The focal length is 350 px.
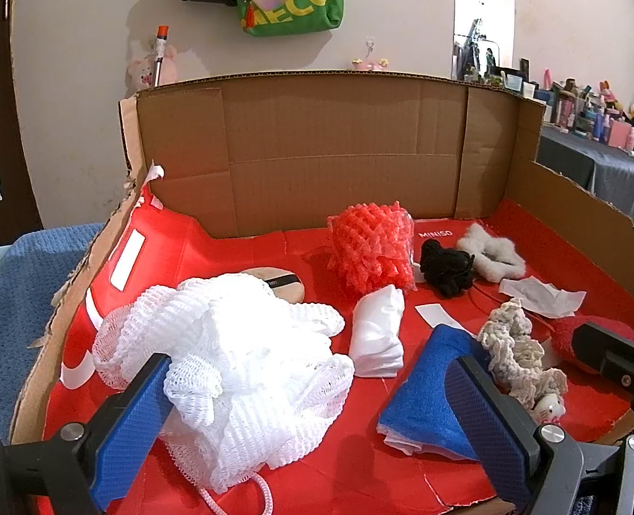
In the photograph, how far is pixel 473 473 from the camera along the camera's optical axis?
0.119 meters

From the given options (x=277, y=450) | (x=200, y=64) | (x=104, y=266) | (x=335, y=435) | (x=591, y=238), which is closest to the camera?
(x=277, y=450)

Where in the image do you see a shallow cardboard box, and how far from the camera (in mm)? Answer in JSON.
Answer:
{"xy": [324, 150], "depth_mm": 275}

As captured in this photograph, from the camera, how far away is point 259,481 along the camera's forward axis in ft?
0.388

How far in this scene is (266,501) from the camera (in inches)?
4.34

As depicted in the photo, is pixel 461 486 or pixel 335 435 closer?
pixel 461 486

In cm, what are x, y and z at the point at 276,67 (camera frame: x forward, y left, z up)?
(105.1, 13.3, 64.0)

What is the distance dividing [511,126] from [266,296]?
11.73 inches

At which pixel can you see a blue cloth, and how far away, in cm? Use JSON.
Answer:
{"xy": [426, 398], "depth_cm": 14.2}

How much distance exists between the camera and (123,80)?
0.979 metres

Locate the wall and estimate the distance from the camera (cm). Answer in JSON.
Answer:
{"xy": [398, 4], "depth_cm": 96.9}

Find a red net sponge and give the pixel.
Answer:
[371,252]

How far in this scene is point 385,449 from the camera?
0.135 m

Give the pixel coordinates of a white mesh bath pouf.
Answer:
(233,359)

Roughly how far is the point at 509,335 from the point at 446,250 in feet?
0.254

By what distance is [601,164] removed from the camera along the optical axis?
24.93 inches

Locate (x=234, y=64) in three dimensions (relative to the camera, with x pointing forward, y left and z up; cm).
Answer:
(102.1, 27.4, 64.9)

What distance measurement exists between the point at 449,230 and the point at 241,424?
273 millimetres

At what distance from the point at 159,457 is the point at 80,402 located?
0.134 ft

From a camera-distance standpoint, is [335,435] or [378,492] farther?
[335,435]

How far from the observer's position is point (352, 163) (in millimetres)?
286

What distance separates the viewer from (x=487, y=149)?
298 mm
